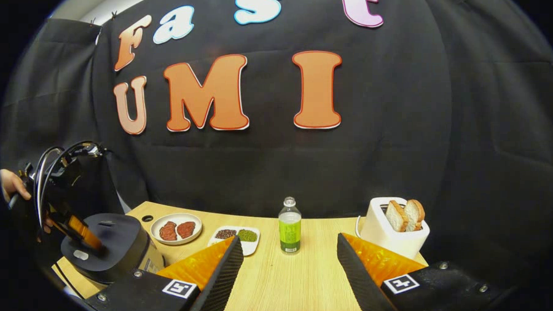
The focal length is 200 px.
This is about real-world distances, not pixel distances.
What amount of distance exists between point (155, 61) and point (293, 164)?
0.73 metres

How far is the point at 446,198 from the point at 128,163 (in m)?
1.45

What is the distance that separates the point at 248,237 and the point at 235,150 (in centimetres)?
34.1

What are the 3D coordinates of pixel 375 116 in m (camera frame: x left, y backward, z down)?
(-0.328, -0.582, -0.146)

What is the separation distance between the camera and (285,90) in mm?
603

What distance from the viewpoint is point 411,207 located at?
14.42 inches

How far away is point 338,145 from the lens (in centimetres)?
62.8

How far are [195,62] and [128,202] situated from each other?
3.131 feet

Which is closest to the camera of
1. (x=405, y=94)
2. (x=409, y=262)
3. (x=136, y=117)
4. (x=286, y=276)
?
(x=409, y=262)

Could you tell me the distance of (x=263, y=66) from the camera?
589 millimetres

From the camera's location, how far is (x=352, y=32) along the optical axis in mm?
512

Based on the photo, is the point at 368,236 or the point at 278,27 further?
the point at 278,27

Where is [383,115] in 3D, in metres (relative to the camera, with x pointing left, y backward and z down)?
(-0.357, -0.575, -0.151)

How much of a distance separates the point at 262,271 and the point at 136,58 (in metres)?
1.04

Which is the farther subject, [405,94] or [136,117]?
[136,117]

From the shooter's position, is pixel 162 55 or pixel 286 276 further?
pixel 162 55

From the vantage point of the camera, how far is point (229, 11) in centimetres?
52.4

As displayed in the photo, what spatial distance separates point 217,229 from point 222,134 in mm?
377

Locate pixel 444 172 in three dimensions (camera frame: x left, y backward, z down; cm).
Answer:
(-66.1, -56.4, 8.2)

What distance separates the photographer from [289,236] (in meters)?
0.46

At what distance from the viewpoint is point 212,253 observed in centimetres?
11.2

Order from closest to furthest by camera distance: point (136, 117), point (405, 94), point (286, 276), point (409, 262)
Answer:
point (409, 262) < point (286, 276) < point (405, 94) < point (136, 117)

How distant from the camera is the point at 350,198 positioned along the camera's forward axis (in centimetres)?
66.7
